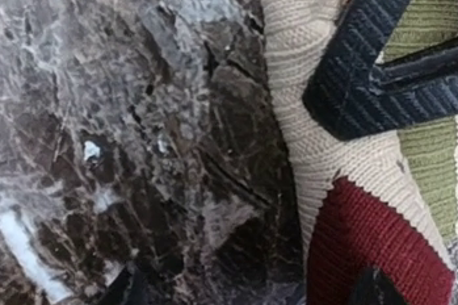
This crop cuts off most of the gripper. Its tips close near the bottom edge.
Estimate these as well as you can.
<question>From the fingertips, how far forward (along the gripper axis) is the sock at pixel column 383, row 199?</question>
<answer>0.022 m</answer>
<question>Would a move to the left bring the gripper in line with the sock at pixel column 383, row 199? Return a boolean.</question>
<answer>False</answer>
